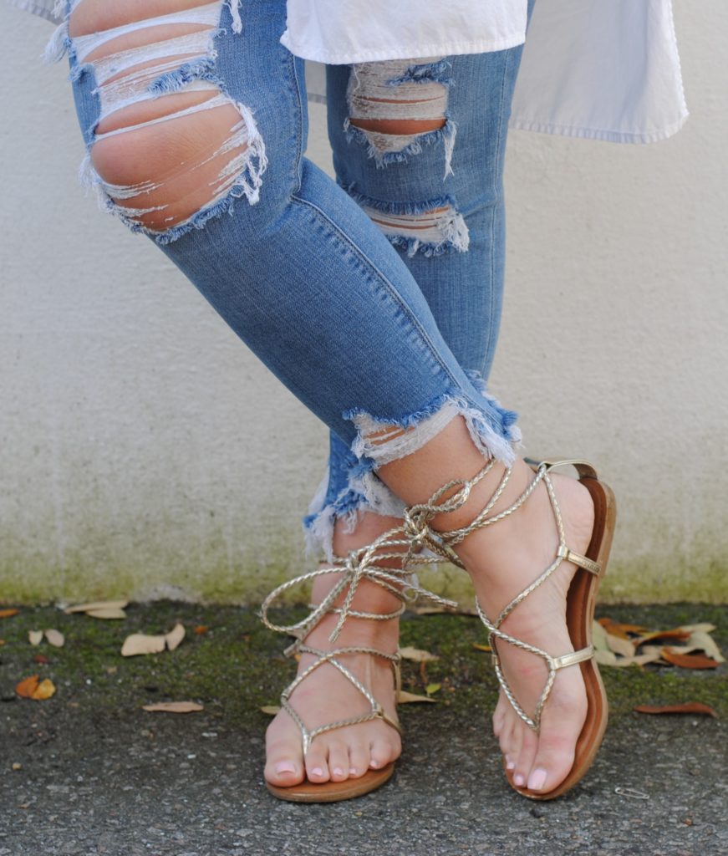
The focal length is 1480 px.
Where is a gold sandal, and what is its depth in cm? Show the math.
Position in the image: (575, 594)
Opposite edges: (493, 461), (588, 769)
Size in the image = sqrt((588 - 493)^2 + (769 - 461)^2) = 322 px
Physical size ≈ 20.0 cm
Distance = focal length * physical size / size in the image = 1480 * 20.0 / 322 = 91.9 cm
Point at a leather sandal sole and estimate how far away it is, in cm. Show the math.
Position in the image: (583, 640)
Opposite edges: (566, 792), (604, 484)
Size in the image = sqrt((604 - 566)^2 + (792 - 484)^2) = 310 px
Physical size ≈ 19.5 cm
Distance = focal length * physical size / size in the image = 1480 * 19.5 / 310 = 93.1 cm
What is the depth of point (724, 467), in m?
1.271
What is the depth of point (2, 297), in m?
1.227
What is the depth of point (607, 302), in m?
1.242
